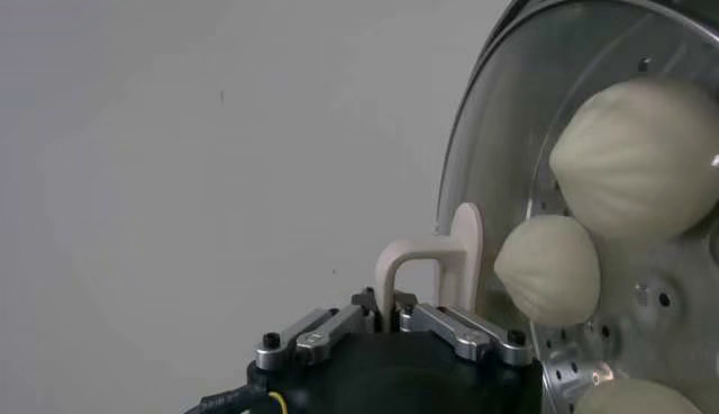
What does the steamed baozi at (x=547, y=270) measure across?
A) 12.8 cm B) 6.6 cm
B)
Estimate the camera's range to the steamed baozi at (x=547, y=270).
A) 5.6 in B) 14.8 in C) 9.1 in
C)
